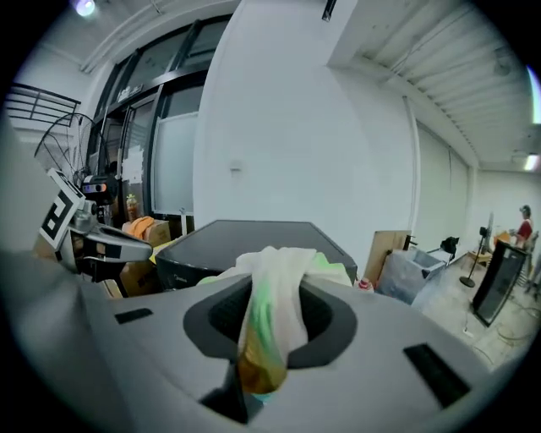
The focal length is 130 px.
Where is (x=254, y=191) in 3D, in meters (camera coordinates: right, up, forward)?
(-0.134, 0.163, 0.994)

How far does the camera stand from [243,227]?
62.0 centimetres

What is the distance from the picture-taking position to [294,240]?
471mm

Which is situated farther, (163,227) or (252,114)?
(163,227)

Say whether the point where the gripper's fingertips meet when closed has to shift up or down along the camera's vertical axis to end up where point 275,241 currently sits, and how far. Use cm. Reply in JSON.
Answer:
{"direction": "down", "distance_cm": 5.3}

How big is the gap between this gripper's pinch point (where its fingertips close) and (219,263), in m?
0.243

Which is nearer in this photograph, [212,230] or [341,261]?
[341,261]

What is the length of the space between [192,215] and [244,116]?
3.859ft

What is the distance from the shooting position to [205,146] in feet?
3.037

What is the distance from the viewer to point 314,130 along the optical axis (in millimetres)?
913

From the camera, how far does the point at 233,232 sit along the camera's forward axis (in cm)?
53.8

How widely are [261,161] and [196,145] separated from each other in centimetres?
57.0

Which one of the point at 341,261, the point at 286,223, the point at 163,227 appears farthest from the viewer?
the point at 163,227

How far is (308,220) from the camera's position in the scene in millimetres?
1035

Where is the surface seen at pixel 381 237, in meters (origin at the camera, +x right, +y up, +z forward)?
(1.105, -0.251, 1.063)

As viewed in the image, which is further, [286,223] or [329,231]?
[329,231]

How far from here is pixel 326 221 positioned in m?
1.038

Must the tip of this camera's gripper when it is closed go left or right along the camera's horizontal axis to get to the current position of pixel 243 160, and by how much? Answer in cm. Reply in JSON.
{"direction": "left", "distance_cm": 21.2}

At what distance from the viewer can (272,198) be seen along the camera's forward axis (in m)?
1.003

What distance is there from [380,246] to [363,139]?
3.469 ft

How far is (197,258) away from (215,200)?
770 mm

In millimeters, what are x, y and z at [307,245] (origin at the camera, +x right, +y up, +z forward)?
(120, -114, 426)

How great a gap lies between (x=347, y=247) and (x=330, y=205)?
0.453 meters

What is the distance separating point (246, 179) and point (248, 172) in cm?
6.2

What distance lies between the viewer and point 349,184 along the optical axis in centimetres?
98.9

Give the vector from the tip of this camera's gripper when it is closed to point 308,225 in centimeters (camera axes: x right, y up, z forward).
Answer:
(20.8, -1.8, 58.1)

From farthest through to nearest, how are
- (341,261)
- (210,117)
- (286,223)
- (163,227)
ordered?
(163,227) → (210,117) → (286,223) → (341,261)
